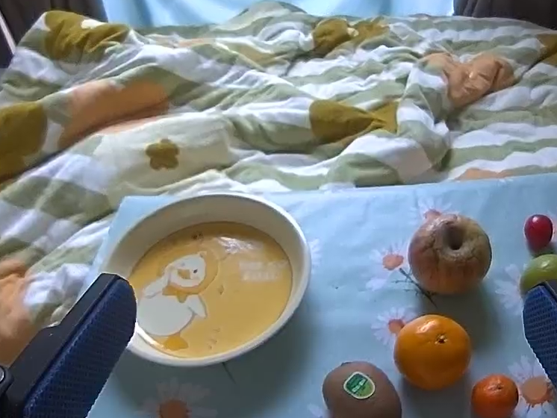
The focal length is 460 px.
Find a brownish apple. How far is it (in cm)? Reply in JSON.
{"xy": [449, 248], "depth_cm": 36.7}
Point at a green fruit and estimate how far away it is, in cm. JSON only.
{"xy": [544, 269], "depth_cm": 35.1}
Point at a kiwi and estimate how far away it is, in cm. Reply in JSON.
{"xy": [362, 400], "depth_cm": 28.3}
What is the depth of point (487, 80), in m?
1.033
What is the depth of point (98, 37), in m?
1.040
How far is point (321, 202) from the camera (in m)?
0.501
